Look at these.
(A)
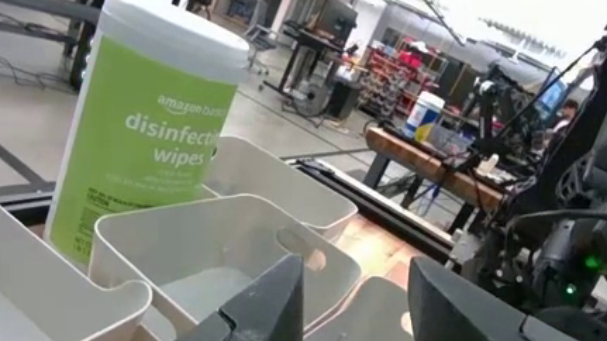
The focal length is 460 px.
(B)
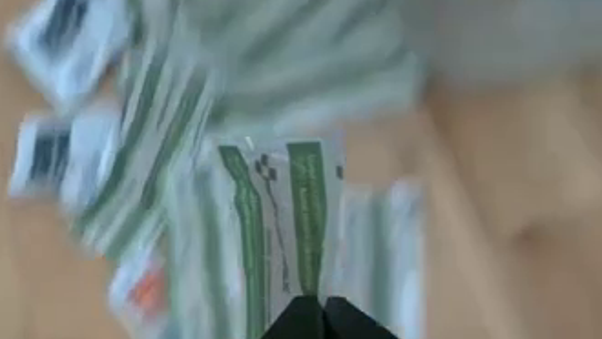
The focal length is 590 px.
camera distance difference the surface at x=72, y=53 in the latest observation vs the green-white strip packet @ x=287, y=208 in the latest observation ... 1.9 inches
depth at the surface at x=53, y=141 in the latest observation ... 10.2 inches
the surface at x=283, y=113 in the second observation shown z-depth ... 9.0 inches
